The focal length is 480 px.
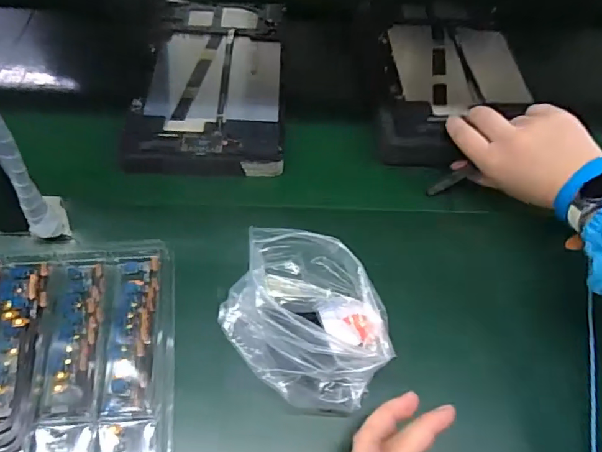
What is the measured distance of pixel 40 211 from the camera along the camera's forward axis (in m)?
0.35

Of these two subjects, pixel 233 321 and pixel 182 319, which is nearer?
pixel 233 321

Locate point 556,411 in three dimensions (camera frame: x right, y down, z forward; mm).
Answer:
(178, 131, 359)

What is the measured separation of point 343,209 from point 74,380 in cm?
27.6

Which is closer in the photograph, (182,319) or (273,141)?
(182,319)

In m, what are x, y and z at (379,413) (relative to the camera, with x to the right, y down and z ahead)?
(0.047, 0.116, 0.301)

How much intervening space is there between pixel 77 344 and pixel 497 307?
1.094 ft

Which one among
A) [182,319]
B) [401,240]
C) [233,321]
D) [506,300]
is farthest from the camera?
[401,240]

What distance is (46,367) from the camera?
12.54 inches

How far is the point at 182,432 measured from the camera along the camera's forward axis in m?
0.32

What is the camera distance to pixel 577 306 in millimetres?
394

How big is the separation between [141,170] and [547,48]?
1259 mm

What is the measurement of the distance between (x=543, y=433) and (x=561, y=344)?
6.7 cm

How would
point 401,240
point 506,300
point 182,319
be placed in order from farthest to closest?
point 401,240
point 506,300
point 182,319

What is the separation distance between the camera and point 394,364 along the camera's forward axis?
40.9 centimetres

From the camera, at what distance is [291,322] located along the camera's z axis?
313mm

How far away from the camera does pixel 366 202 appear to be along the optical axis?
46.3 cm

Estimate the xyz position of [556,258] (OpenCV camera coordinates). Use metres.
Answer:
(0.200, 0.026, 0.409)

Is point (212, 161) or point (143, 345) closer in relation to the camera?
point (143, 345)

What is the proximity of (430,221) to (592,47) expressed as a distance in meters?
1.17

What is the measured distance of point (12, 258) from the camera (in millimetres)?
355

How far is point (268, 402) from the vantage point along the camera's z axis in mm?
349

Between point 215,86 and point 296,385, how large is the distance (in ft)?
1.02
